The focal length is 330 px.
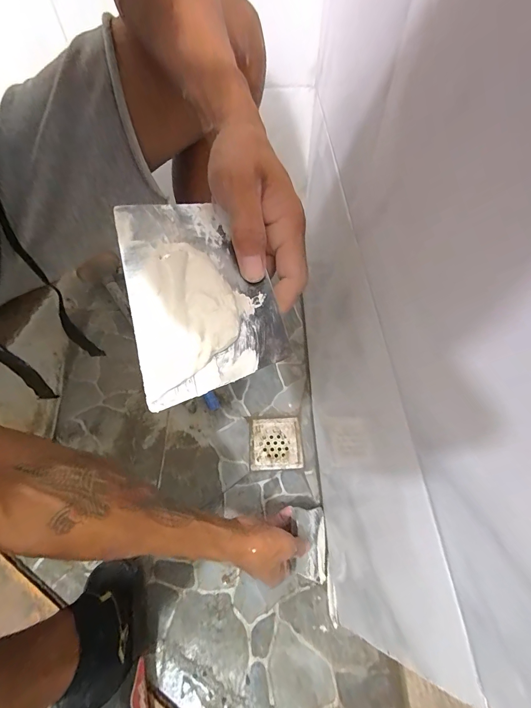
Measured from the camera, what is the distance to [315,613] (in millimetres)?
467

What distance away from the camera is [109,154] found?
354 mm

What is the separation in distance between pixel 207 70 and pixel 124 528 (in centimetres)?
38.4

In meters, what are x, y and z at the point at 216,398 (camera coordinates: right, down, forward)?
(-0.097, 0.089, 0.651)

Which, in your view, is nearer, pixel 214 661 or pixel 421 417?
pixel 421 417

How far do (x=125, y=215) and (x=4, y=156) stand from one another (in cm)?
22.2

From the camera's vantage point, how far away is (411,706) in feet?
1.297

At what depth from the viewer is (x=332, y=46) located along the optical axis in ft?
1.336

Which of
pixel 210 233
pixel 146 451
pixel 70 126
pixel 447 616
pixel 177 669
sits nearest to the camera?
pixel 447 616

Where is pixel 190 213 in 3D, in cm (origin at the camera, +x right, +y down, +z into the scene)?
(-5.3, -9.9, 23.1)

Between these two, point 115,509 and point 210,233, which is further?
point 115,509

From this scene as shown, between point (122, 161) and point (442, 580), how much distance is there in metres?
0.457

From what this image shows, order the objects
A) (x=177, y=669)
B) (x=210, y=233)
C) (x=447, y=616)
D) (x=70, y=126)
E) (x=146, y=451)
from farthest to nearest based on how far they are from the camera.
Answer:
(x=146, y=451), (x=177, y=669), (x=70, y=126), (x=210, y=233), (x=447, y=616)

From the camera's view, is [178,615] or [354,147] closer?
[354,147]

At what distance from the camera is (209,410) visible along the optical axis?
649 mm

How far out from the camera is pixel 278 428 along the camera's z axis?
64.0 centimetres

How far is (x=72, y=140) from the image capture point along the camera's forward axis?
33.8 centimetres

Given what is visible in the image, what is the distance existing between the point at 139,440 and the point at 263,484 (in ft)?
0.795

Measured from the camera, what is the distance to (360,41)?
30.3 cm

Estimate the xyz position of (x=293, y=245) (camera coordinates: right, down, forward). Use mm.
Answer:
(18, -71, 215)

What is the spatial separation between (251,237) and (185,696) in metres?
0.560

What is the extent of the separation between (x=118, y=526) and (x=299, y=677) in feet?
1.162

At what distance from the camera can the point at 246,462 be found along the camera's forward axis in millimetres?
602
